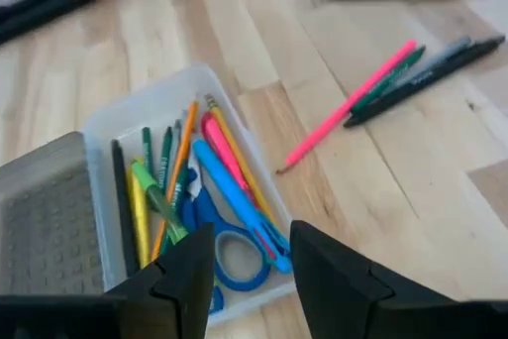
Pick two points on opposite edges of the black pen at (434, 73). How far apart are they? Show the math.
Physical size: about 14.6 cm
Endpoints: (344, 124), (503, 36)
Size in the image = sqrt((503 - 344)^2 + (124 - 36)^2) = 182 px
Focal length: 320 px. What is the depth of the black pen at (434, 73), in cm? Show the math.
Distance from the camera = focal length * physical size / size in the image = 320 * 14.6 / 182 = 25.7 cm
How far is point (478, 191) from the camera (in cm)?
21.3
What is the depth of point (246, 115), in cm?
29.9
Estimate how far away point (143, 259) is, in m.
0.240
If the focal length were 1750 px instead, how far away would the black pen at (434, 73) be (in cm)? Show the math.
Distance from the camera = focal length * physical size / size in the image = 1750 * 14.6 / 182 = 140.4 cm
